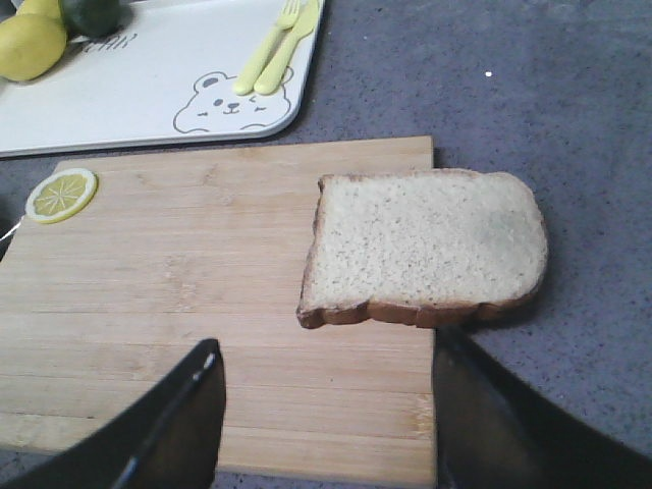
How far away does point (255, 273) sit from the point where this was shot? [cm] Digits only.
33.1
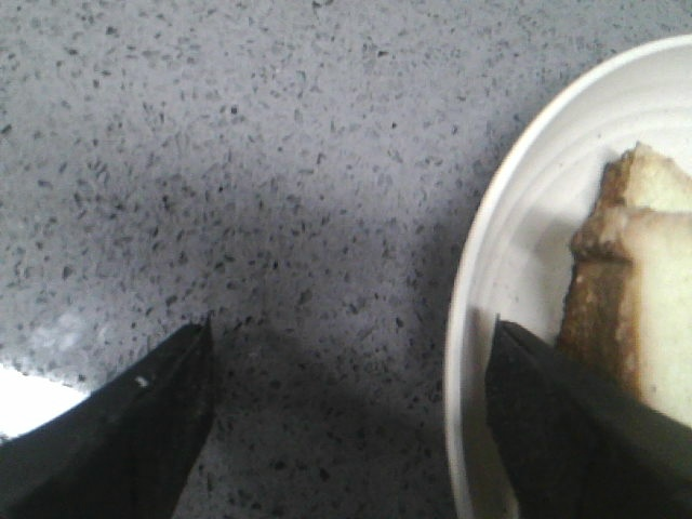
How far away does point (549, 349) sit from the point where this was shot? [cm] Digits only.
9.7
